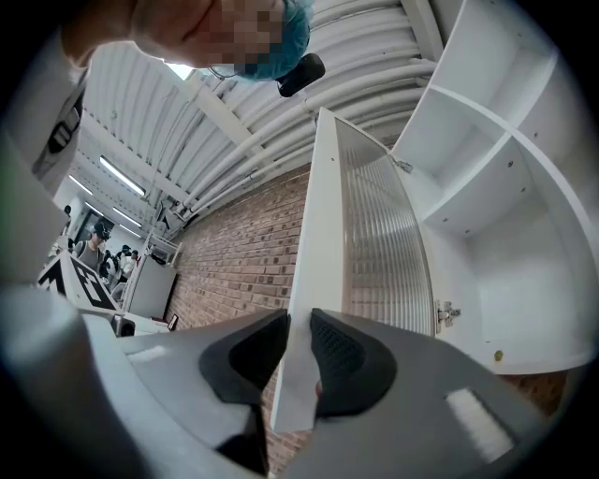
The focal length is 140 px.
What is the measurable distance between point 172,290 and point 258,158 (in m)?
2.272

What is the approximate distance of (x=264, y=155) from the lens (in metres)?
1.148

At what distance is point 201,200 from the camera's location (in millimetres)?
1823

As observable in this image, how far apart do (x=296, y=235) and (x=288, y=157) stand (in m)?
0.775

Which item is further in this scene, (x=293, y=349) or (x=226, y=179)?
(x=226, y=179)

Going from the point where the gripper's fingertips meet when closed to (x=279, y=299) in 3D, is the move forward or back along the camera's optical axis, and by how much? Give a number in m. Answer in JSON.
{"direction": "forward", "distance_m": 0.589}

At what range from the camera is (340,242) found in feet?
0.455

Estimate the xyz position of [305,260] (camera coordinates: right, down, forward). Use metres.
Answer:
(0.005, 0.018, 0.124)

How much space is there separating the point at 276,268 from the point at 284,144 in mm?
978

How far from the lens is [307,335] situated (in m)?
0.105

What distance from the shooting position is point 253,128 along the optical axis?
49.88 inches

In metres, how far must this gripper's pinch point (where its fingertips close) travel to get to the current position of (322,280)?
0.036

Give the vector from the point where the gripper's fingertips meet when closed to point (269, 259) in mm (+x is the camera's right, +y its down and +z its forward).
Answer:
(-187, 69, 768)

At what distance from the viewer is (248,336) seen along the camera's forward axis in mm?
61

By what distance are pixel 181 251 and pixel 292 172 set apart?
2611 mm

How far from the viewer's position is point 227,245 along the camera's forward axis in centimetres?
125.6

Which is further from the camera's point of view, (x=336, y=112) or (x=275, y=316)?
(x=336, y=112)

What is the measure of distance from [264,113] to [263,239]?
4.133 ft

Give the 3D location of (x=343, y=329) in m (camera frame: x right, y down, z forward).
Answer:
(0.025, 0.050, 0.070)

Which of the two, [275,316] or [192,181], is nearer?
[275,316]

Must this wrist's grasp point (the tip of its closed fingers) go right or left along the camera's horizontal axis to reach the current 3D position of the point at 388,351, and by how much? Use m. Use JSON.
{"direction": "right", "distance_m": 0.046}

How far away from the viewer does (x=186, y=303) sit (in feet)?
4.060

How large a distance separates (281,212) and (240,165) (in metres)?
1.060

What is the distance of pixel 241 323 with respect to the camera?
0.074 metres

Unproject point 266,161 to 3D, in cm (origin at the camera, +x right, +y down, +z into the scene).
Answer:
(-33.1, -78.2, 127.0)

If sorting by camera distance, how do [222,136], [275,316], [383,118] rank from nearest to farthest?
[275,316]
[383,118]
[222,136]

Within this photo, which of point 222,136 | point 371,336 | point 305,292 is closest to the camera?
point 371,336
